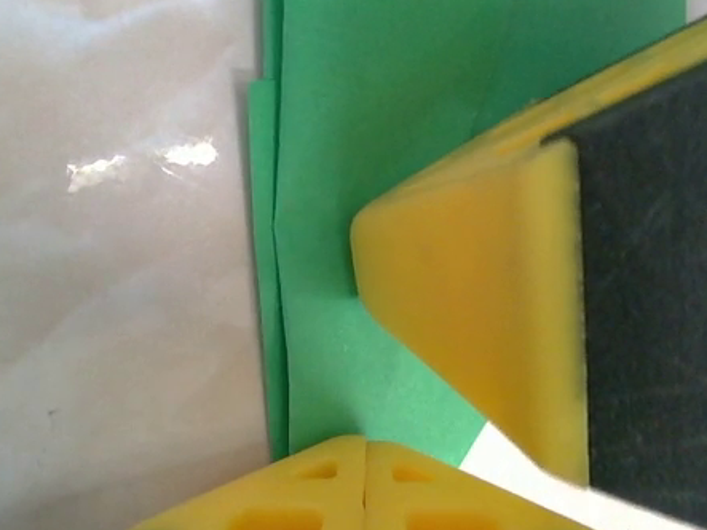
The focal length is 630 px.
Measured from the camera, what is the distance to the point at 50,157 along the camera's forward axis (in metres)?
0.068

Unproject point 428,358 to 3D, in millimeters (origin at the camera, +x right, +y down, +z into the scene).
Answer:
(9, 11, 73)

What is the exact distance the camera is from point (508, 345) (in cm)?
5.8

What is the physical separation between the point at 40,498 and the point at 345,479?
0.035m

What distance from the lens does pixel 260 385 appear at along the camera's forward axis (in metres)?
0.086

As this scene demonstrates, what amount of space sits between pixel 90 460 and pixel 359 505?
0.105 ft

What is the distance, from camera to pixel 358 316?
0.091 m

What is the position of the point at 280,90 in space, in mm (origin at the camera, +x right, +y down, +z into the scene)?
(-10, -23, 81)

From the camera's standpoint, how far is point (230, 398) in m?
0.083

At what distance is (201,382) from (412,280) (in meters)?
0.030

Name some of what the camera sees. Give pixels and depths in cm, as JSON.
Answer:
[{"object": "paper", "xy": [468, 47], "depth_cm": 9.8}]

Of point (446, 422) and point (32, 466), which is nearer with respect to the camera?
point (32, 466)

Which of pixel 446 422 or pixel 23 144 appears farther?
pixel 446 422

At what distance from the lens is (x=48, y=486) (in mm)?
73

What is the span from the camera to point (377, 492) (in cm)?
7.5

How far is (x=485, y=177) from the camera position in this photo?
5.5 centimetres

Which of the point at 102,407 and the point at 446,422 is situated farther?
the point at 446,422

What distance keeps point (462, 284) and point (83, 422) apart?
0.153 feet
